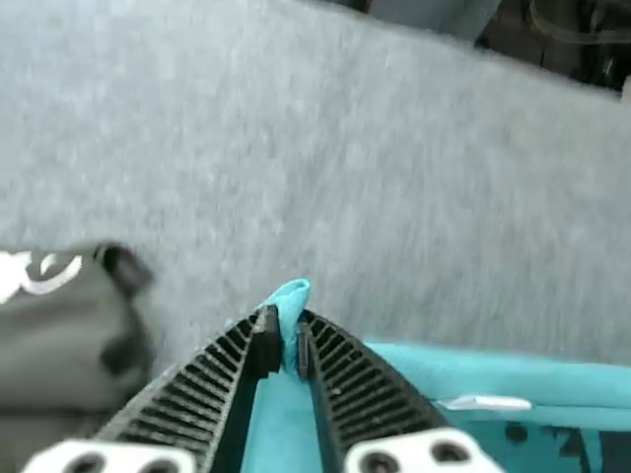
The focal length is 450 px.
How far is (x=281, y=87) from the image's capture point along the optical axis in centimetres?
25.9

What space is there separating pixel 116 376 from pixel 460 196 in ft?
0.63

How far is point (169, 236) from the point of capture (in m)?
0.23

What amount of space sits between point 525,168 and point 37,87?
27.5 cm

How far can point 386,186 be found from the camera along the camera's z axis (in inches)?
9.67

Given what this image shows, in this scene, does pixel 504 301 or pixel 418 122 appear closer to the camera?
pixel 504 301

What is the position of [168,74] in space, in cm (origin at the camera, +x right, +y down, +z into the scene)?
(-7.8, -9.0, 25.6)

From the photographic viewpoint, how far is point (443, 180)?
0.25 meters

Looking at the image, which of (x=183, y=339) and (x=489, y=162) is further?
(x=489, y=162)

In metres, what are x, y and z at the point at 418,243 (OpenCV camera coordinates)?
(0.060, 0.006, 0.237)

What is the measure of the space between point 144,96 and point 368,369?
21.4 centimetres

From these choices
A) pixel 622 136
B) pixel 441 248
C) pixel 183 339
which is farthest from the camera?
pixel 622 136

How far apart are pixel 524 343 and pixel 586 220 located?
3.18 inches

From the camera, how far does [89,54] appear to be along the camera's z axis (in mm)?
256

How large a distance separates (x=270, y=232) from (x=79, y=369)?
0.344 feet

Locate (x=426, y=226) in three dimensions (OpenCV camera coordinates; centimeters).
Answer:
(6.5, -0.4, 24.0)

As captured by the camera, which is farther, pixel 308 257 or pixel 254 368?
pixel 308 257

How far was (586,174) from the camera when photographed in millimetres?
258

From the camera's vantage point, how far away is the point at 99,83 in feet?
0.82

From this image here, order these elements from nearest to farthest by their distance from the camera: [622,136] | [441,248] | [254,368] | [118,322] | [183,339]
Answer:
[254,368], [118,322], [183,339], [441,248], [622,136]

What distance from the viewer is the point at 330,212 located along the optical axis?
23.9 cm

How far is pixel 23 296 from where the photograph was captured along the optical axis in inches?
7.47

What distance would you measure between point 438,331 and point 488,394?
0.10 m
